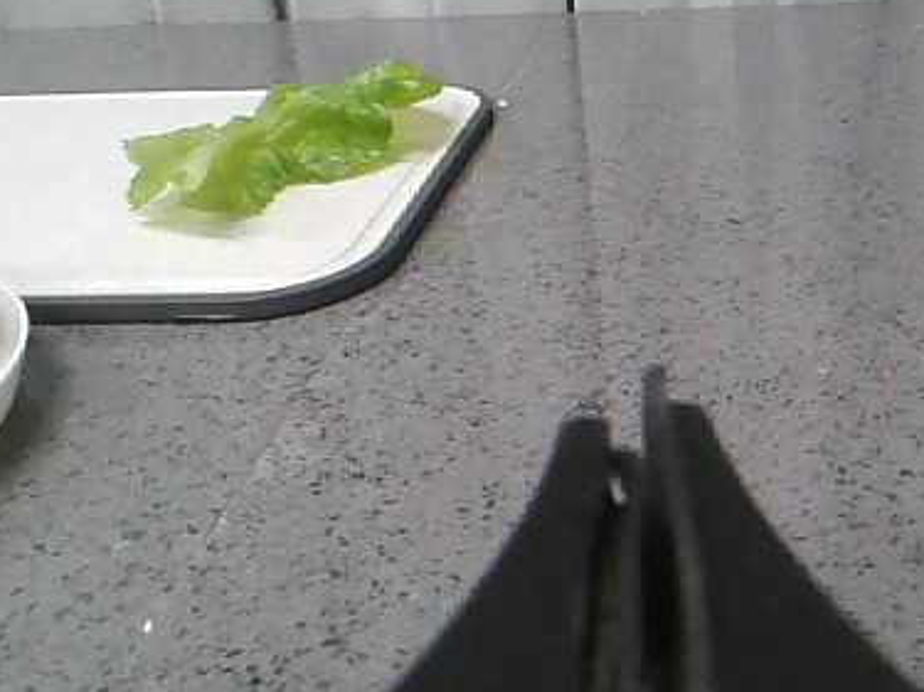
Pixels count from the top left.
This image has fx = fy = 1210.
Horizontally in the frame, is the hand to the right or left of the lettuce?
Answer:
Right.
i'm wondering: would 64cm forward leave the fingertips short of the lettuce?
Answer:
No.
